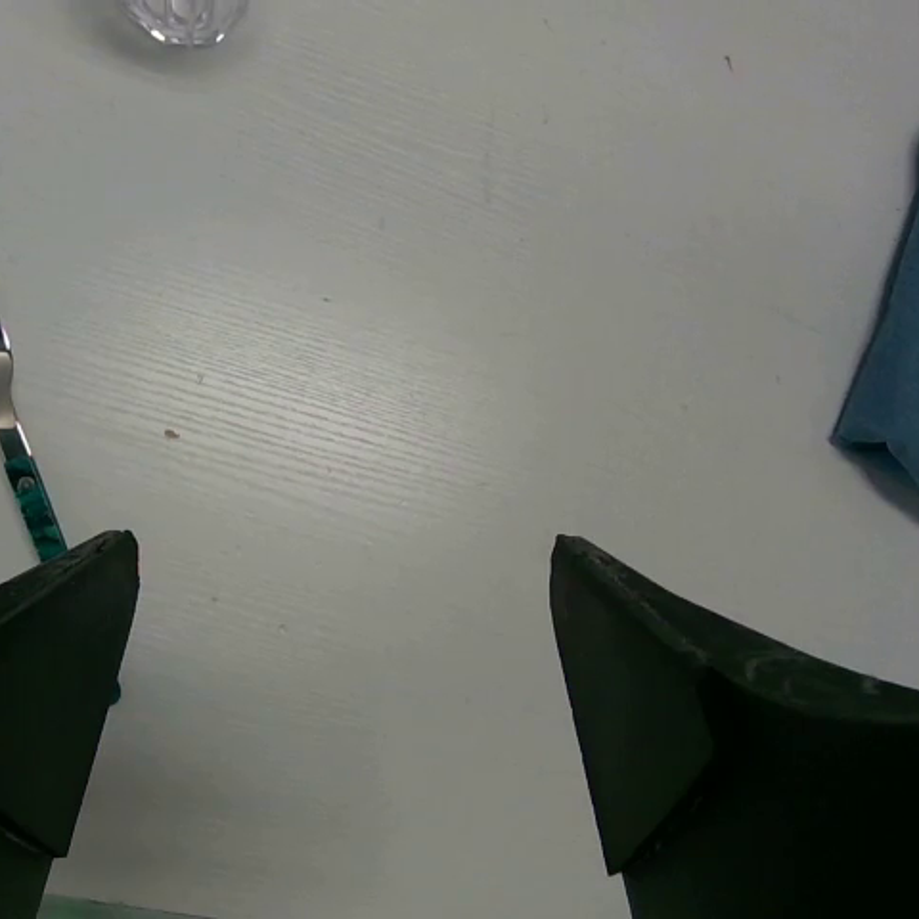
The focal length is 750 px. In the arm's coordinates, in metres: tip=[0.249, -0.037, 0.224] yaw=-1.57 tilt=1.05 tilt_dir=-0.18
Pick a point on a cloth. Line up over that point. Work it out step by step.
Cloth: pixel (914, 416)
Going straight down, the gripper lands at: (219, 563)
Error right in the picture: about 0.399 m
Error up in the picture: about 0.088 m
Picture right, in the arm's axes = (cos(yaw), sin(yaw)) = (cos(-1.57), sin(-1.57)) = (0.001, -1.000)
Picture up, in the arm's axes = (-sin(yaw), cos(yaw)) = (1.000, 0.001)
Move = error right * picture right + error up * picture up = 0.399 * (0.001, -1.000) + 0.088 * (1.000, 0.001) = (0.088, -0.399) m
New position = tip + move = (0.249, -0.037) + (0.088, -0.399) = (0.337, -0.436) m
Distance to move = sqrt(0.088^2 + (-0.399)^2) = 0.409 m
Lined up already (within 0.02 m)? 0.409 >= 0.02, so no
